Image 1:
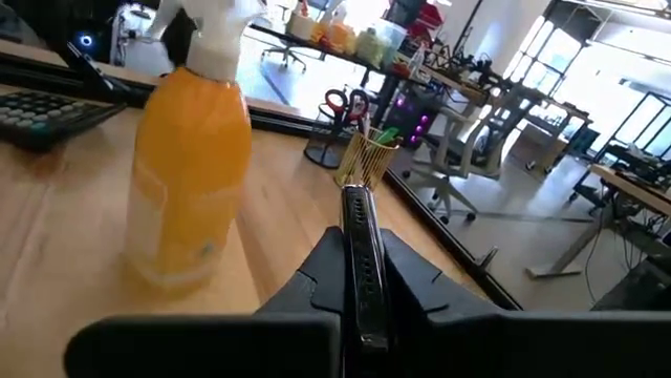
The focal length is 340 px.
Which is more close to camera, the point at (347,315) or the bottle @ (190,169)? The point at (347,315).
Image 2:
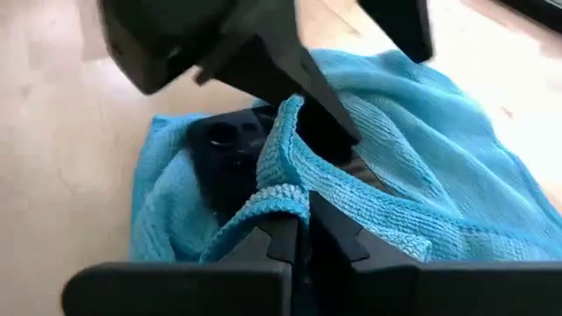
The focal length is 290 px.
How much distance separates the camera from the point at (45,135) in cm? ~13.8 centimeters.
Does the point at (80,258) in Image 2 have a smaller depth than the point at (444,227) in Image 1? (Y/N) Y.
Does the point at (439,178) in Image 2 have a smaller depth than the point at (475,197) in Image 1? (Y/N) Y.
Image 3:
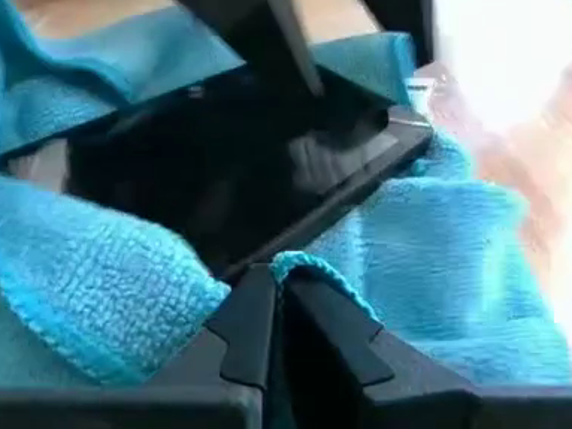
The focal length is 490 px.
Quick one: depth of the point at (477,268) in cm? ~12.7 centimeters.
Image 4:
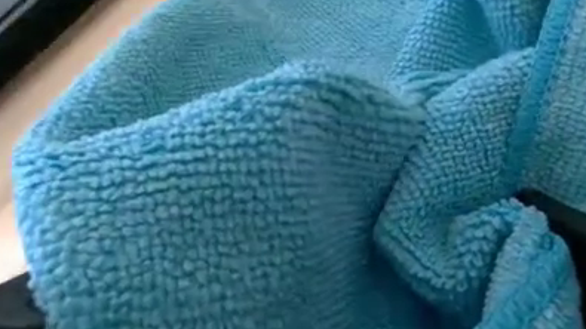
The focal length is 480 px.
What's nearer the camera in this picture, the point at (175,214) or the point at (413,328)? The point at (175,214).
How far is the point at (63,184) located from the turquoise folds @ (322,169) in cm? ~3.8 centimeters.
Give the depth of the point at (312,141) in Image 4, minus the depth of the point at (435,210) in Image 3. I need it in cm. -5.8 centimeters.
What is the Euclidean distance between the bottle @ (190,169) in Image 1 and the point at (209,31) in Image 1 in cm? ~9.5 centimeters.
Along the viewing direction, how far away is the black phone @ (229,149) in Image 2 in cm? ~13.1 centimeters.
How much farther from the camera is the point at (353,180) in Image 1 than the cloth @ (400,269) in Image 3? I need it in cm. 48.6 centimeters.
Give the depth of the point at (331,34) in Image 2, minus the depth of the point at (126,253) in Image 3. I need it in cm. 13.9 centimeters.
